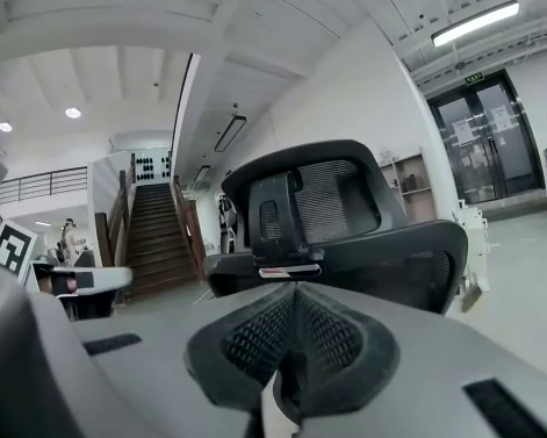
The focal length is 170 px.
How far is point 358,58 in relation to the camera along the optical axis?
1261 millimetres

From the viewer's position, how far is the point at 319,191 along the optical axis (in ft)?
0.833

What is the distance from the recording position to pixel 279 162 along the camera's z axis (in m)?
0.248

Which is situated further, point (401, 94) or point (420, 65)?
point (420, 65)

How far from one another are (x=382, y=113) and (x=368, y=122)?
17.0cm

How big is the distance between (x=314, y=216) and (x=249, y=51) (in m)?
1.940

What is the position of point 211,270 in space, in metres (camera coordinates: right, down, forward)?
(-0.127, 0.106, 0.357)

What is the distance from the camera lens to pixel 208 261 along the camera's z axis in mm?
371

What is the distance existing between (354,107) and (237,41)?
136.8cm

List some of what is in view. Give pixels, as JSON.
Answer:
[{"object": "staircase", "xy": [151, 228]}]

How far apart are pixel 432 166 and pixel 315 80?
1.731 m

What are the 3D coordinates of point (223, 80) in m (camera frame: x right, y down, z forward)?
(-0.719, -1.804, 1.893)

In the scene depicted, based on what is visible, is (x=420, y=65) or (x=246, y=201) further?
(x=420, y=65)

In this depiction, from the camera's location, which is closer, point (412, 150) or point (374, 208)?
point (374, 208)

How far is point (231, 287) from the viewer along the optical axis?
1.280 feet

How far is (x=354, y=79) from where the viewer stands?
1.378 m

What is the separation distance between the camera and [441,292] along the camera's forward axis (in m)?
0.195

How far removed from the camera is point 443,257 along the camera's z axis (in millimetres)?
180
